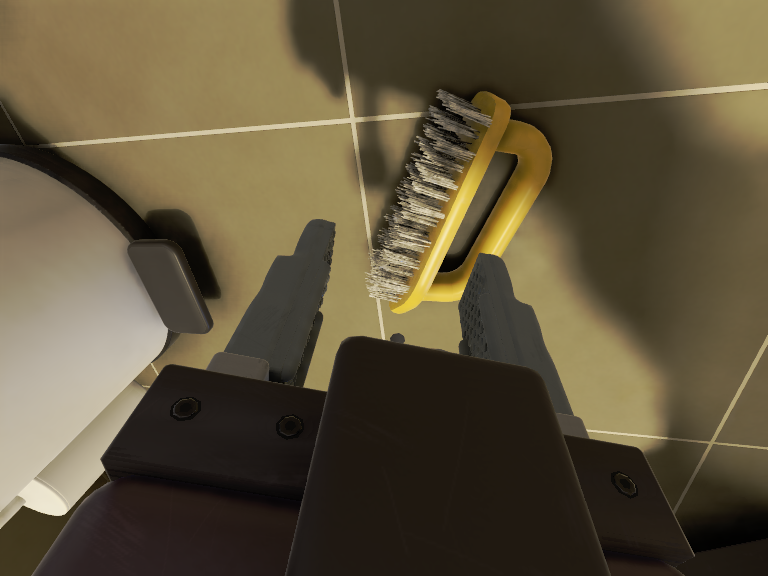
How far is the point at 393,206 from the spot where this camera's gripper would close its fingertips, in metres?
0.126

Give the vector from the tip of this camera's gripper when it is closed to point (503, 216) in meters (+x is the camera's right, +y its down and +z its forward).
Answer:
(0.072, -0.039, 0.098)

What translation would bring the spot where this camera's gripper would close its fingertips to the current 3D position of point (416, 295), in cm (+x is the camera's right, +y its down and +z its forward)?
(1.5, 1.4, 10.4)

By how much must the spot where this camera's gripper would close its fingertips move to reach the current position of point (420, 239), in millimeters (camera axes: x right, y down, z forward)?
(16, -22, 86)

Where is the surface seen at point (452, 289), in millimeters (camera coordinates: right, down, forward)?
(51, 1, 285)

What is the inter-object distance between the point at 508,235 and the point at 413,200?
72 mm

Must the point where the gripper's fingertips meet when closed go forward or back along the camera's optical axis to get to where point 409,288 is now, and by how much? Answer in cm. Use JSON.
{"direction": "forward", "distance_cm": 10.8}

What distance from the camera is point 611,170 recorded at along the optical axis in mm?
250

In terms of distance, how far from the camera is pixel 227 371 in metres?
0.083

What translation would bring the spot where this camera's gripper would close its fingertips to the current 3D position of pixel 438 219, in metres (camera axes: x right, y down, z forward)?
(0.028, -0.034, 0.086)

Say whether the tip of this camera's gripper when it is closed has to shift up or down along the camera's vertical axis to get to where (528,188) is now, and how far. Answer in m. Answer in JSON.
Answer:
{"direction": "up", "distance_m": 0.054}

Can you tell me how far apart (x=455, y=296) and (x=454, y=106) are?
5.28 inches

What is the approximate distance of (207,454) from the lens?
0.060 metres

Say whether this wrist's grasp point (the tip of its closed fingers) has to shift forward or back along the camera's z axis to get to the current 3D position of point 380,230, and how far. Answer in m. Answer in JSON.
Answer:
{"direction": "forward", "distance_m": 0.124}

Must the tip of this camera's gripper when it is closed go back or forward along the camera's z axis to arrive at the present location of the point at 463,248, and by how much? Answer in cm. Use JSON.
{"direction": "forward", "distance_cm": 14.4}

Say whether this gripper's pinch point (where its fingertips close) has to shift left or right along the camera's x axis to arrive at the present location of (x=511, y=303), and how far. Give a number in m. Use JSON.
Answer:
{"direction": "right", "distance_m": 0.034}

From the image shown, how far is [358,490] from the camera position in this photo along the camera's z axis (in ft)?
0.127

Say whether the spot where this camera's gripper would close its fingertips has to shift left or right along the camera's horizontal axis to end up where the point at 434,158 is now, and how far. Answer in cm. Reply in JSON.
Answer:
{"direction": "right", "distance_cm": 2.2}

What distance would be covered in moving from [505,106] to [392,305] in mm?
153

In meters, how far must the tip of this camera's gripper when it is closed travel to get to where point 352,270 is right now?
0.181
